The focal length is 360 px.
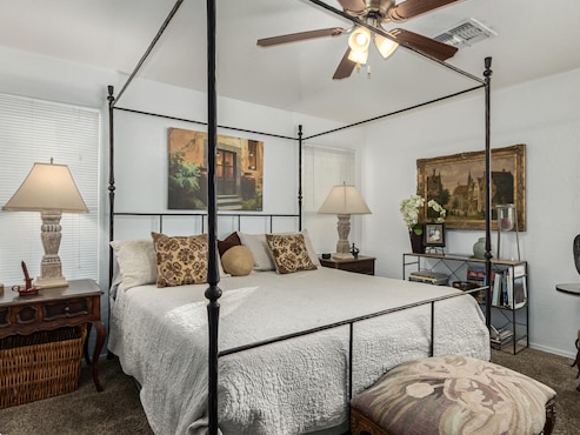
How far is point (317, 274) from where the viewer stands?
3069mm

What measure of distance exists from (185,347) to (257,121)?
285 cm

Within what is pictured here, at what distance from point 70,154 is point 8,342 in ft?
4.66

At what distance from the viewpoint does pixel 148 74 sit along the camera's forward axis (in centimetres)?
312

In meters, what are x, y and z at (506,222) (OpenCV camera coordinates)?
(2.07, 0.05, 3.39)

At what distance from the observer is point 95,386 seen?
2.46 metres

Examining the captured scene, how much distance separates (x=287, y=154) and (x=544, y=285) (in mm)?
2855

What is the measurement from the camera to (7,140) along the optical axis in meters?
2.65

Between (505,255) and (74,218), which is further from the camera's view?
(505,255)

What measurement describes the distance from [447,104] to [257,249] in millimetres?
2675

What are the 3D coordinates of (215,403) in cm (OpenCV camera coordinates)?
(-25, 63, 123)

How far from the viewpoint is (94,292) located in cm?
245

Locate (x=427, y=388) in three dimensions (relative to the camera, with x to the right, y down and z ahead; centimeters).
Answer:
(56, 69, 146)

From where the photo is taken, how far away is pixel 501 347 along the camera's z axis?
3.26 m

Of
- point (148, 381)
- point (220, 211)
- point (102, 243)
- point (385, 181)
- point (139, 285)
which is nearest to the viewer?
point (148, 381)

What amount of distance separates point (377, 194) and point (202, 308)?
334 centimetres

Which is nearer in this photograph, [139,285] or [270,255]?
[139,285]

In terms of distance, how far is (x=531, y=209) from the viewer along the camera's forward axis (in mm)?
3338

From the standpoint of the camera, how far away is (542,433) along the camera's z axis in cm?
140

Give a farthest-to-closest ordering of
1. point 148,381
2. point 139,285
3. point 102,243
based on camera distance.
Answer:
point 102,243
point 139,285
point 148,381

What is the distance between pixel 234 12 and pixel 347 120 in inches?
106

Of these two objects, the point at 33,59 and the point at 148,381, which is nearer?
the point at 148,381

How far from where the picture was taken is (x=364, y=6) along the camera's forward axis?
5.46ft
